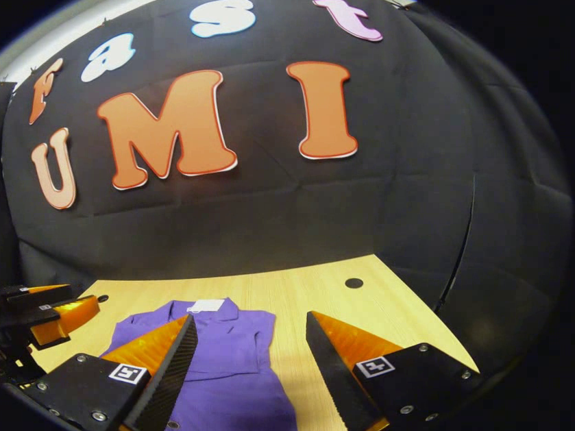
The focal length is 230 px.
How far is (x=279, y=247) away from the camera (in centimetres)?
66.9

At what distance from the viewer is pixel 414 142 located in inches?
21.89

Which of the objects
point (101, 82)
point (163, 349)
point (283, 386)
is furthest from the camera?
point (101, 82)

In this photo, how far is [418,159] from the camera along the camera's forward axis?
0.585m

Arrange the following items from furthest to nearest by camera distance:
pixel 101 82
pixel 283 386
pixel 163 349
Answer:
pixel 101 82, pixel 283 386, pixel 163 349

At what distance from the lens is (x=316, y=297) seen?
55.7 cm

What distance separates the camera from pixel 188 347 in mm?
105

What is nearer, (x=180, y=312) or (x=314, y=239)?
(x=180, y=312)

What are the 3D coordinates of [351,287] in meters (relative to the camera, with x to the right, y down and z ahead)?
(0.191, 0.225, 0.581)

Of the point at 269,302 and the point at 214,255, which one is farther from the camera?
the point at 214,255

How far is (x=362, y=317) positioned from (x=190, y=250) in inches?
21.05

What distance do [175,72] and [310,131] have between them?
37.5 centimetres

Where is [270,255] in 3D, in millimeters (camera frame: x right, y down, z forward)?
(-51, 143, 681)

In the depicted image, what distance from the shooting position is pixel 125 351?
70mm

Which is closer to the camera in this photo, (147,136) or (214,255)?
(147,136)

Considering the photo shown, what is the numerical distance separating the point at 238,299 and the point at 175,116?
568 mm

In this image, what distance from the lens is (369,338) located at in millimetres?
102

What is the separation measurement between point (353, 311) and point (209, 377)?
14.22 inches

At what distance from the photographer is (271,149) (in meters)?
0.511

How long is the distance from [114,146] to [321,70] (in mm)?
576

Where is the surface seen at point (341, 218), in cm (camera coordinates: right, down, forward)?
(16.3, 1.0, 65.0)

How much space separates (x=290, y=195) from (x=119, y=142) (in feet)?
1.601

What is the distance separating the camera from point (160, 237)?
584 mm
